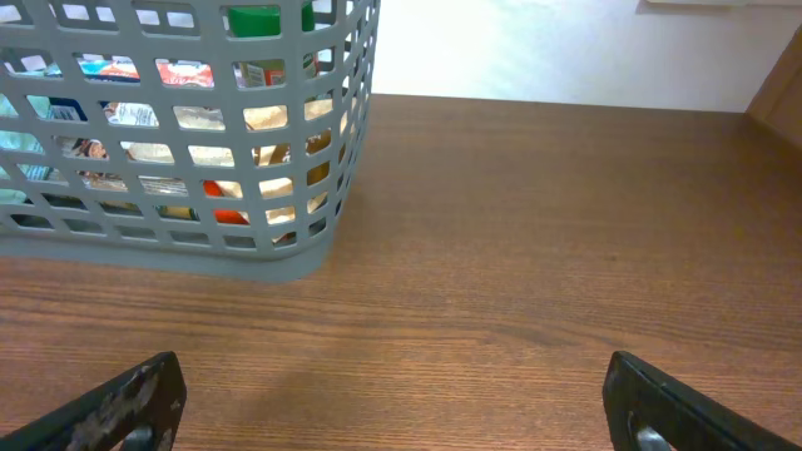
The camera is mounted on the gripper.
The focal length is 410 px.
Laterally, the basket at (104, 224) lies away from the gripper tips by 7.8 in to the left.
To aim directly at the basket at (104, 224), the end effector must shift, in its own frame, down.
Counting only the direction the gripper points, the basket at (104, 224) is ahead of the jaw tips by 6.8 in.
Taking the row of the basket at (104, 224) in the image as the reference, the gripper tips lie below it.
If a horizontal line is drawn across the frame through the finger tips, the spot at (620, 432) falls below it.
